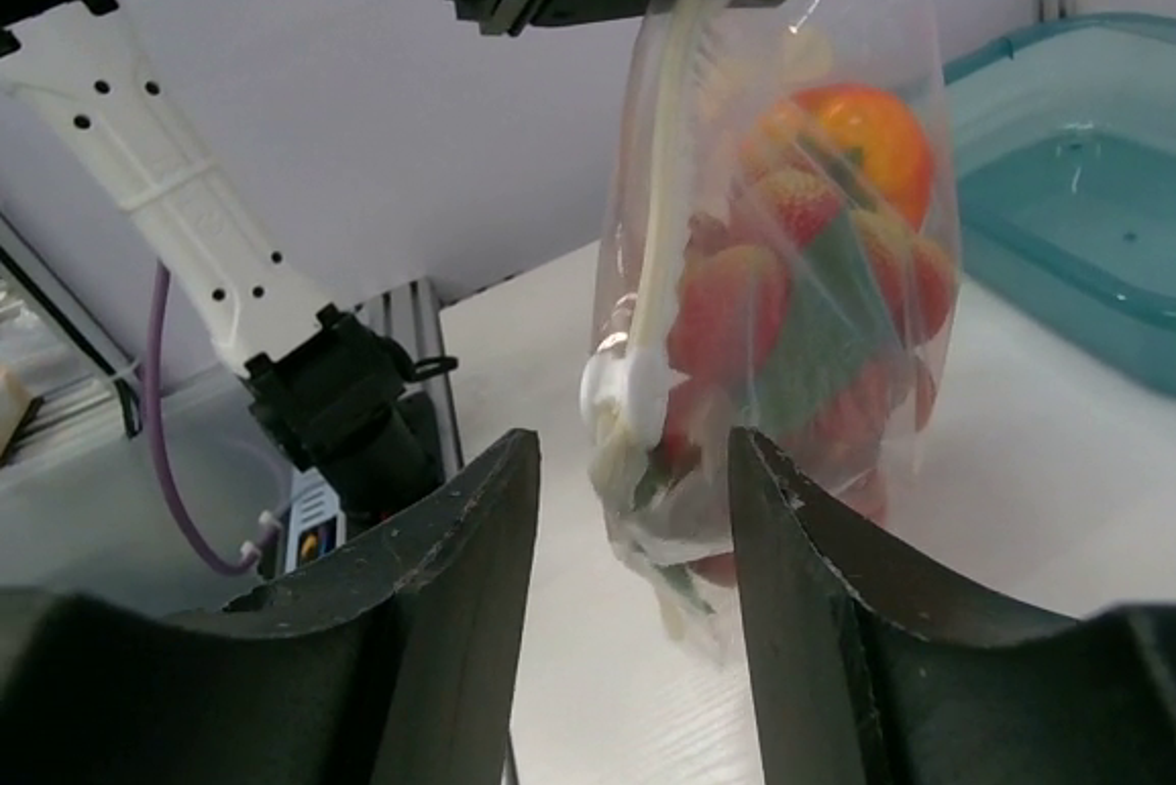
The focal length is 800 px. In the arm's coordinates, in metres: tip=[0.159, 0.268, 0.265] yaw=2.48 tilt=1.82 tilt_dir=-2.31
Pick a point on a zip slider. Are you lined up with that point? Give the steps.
Zip slider: at (622, 384)
Going straight down, the gripper lands: below the image
Offset right in the image: about -0.004 m
Offset up in the image: about 0.028 m
Image right, in the arm's axes = (cos(yaw), sin(yaw)) = (cos(2.48), sin(2.48)) = (-0.789, 0.614)
Image up, in the arm's axes = (-sin(yaw), cos(yaw)) = (-0.614, -0.789)
Move = offset right * image right + offset up * image up = -0.004 * (-0.789, 0.614) + 0.028 * (-0.614, -0.789) = (-0.014, -0.025) m
Target = tip + move = (0.159, 0.268) + (-0.014, -0.025) = (0.145, 0.243) m
Distance to move = sqrt((-0.014)^2 + (-0.025)^2) = 0.029 m
Lined up (within 0.02 m)? 0.029 >= 0.02, so no
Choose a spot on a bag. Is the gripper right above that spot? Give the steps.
Bag: at (785, 231)
Going straight down, the gripper lands: below the image
Offset right in the image: about 0.038 m
Offset up in the image: about 0.084 m
Image right, in the arm's axes = (cos(yaw), sin(yaw)) = (cos(2.48), sin(2.48)) = (-0.789, 0.614)
Image up, in the arm's axes = (-sin(yaw), cos(yaw)) = (-0.614, -0.789)
Move = offset right * image right + offset up * image up = 0.038 * (-0.789, 0.614) + 0.084 * (-0.614, -0.789) = (-0.082, -0.043) m
Target = tip + move = (0.159, 0.268) + (-0.082, -0.043) = (0.077, 0.225) m
Distance to move = sqrt((-0.082)^2 + (-0.043)^2) = 0.093 m
Lined up (within 0.02 m)? 0.093 >= 0.02, so no
